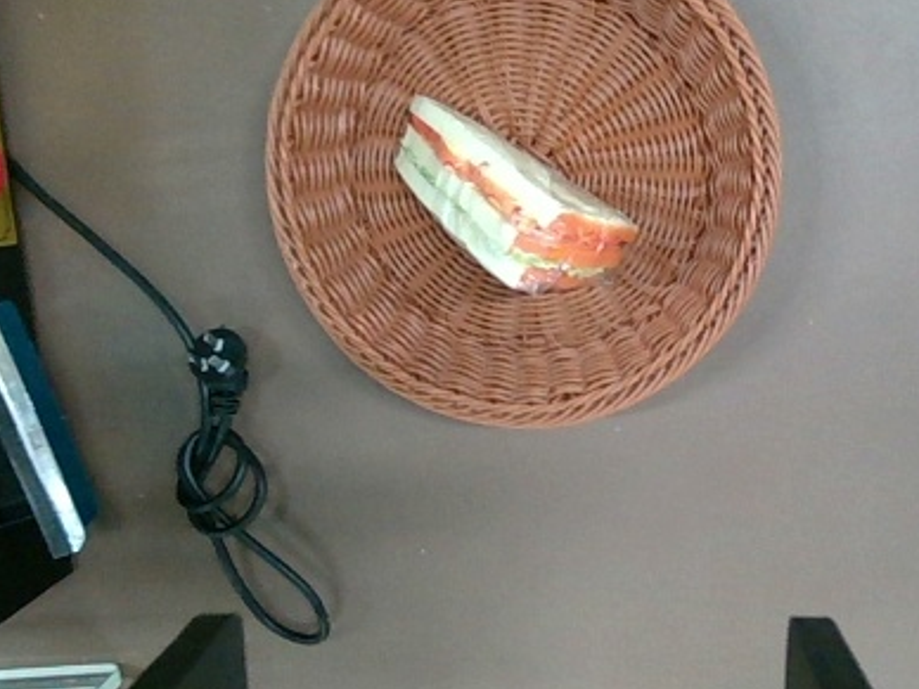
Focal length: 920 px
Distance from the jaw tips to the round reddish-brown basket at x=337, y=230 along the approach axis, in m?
0.410 meters
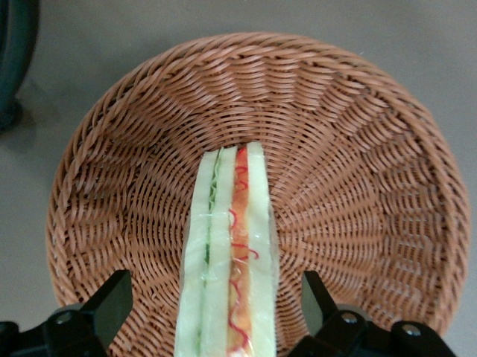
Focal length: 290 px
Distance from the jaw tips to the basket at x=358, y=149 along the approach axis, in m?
0.079 meters
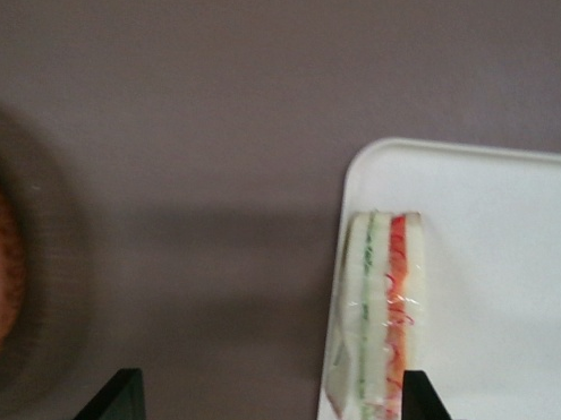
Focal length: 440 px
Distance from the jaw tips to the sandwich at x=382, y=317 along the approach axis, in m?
0.104 meters
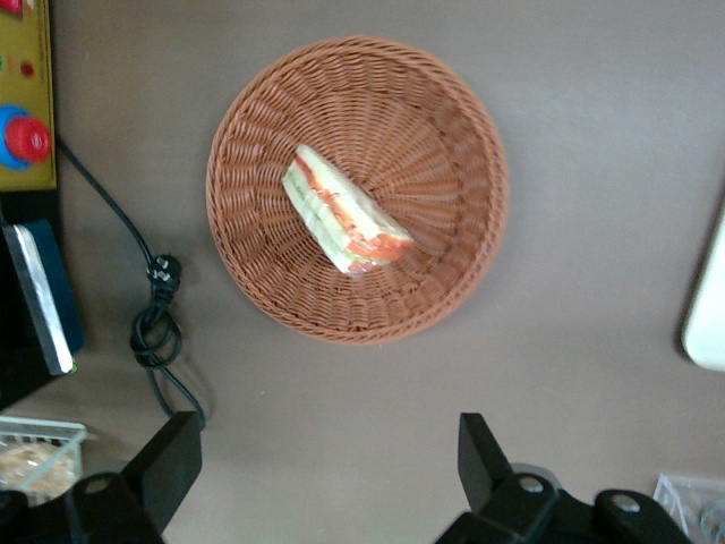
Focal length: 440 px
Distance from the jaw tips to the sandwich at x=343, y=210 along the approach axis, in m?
0.231 meters
